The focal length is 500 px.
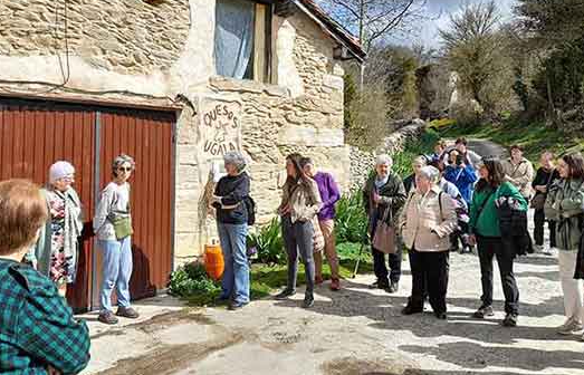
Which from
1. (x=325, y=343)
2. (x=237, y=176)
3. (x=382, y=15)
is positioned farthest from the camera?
(x=382, y=15)

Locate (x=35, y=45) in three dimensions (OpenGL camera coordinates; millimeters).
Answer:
(-2802, 1553, -5375)

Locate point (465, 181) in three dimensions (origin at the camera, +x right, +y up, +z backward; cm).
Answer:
(289, 10, -839)

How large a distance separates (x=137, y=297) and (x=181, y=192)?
1.48m

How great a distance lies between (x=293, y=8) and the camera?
7.99 metres

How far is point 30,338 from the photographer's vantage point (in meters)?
1.77

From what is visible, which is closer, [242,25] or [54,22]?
[54,22]

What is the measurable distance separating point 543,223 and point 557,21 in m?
16.2

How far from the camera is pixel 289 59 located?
26.8ft

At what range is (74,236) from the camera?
4810mm

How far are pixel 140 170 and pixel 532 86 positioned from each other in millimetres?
24723

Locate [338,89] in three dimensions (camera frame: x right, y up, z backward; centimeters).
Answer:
(84, 176, -896)

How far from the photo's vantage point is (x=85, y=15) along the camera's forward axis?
18.9ft

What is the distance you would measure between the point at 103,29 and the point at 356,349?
4643mm

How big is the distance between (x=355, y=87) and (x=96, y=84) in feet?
39.8

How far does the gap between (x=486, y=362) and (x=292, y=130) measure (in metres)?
4.88

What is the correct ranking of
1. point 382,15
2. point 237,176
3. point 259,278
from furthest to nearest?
1. point 382,15
2. point 259,278
3. point 237,176

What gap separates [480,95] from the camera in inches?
1212

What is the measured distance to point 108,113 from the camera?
5993 millimetres

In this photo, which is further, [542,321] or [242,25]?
[242,25]

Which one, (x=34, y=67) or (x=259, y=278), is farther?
(x=259, y=278)

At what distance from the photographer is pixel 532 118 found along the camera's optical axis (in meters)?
26.4

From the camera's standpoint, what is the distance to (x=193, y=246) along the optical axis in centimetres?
693
